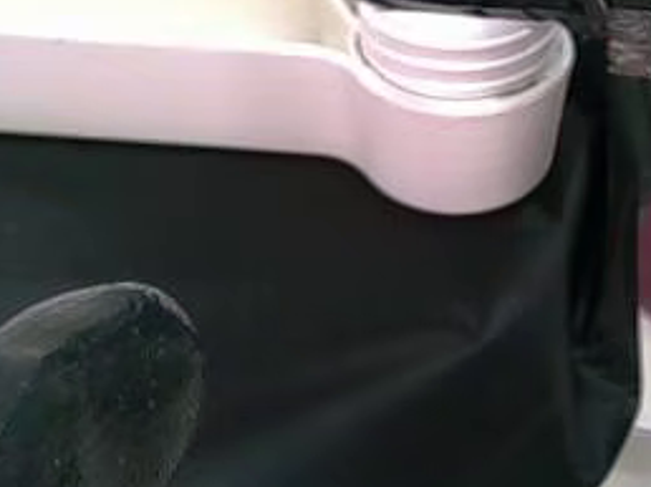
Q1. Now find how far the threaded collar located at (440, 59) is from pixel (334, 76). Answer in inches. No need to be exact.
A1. approx 1 inch

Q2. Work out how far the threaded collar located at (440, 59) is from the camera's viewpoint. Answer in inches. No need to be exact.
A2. Roughly 8 inches from the viewpoint.

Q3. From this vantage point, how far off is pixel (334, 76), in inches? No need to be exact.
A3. Its depth is about 8 inches.

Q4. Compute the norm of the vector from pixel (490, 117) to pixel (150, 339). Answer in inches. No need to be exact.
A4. It's about 5 inches.

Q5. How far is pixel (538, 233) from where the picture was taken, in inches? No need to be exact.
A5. Close to 8 inches.

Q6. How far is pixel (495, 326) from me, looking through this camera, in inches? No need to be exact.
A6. 8 inches or so.

